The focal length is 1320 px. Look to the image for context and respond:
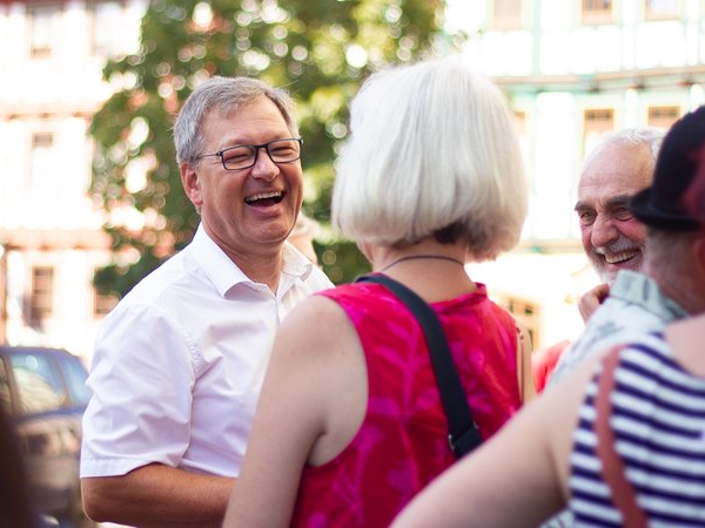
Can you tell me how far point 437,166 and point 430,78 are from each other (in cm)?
17

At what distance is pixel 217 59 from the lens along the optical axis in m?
19.7

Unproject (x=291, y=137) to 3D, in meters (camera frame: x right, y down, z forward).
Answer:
(-0.17, -0.36, 3.72)

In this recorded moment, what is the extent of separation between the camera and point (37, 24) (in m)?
36.1

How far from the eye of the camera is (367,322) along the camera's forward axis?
2.13m

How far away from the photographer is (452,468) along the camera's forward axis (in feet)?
5.75

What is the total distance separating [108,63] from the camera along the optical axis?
20609 millimetres

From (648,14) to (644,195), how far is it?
79.8 ft

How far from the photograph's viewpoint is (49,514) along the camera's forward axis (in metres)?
9.58

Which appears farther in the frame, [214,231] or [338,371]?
[214,231]

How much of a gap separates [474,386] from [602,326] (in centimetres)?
29

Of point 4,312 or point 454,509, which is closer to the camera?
point 454,509

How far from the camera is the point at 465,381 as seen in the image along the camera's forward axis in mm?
2221

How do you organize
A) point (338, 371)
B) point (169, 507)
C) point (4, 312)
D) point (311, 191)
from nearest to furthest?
point (338, 371) → point (169, 507) → point (311, 191) → point (4, 312)

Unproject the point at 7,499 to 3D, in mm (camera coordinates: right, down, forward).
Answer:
(-332, 227, 1267)

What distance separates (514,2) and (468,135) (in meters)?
24.5

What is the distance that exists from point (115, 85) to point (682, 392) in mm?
20897

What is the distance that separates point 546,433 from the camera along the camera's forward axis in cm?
166

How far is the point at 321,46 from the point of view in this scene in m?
18.5

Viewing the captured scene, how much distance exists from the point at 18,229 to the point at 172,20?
685 inches

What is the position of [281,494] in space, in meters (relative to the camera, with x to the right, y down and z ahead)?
(-0.11, 0.37, 2.13)

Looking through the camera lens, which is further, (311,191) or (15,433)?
(311,191)

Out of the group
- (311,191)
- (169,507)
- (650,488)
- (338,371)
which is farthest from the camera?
(311,191)
